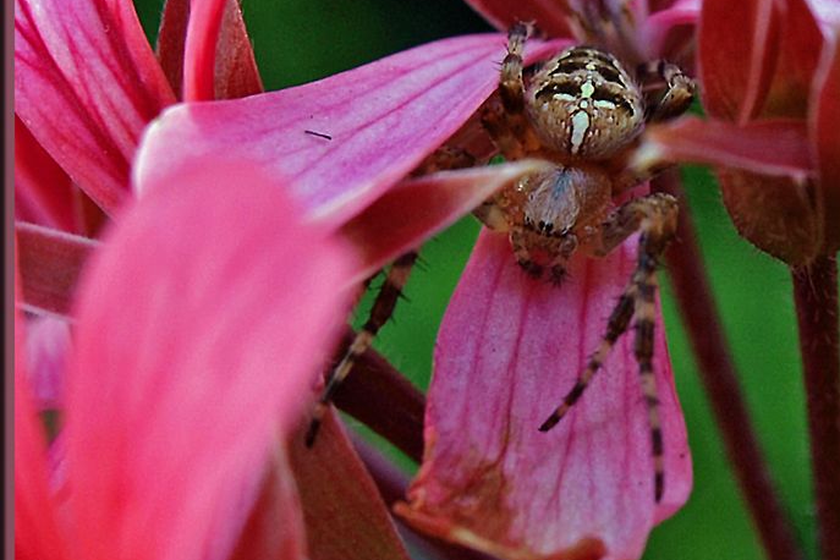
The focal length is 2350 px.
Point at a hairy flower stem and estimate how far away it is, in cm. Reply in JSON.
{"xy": [734, 410], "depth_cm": 12.0}
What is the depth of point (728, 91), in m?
0.087
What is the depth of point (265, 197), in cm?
7.5
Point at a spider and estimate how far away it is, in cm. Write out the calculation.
Position in the image: (567, 196)
Opposite edges: (542, 427), (608, 53)
Apparent span = √((608 − 542)² + (427 − 53)²) = 380 px
Real span ≈ 1.6 cm
Distance from the camera = focal length × real span ÷ apparent span = 2350 × 1.6 ÷ 380 = 9.9 cm
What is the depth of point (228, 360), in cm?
7.4
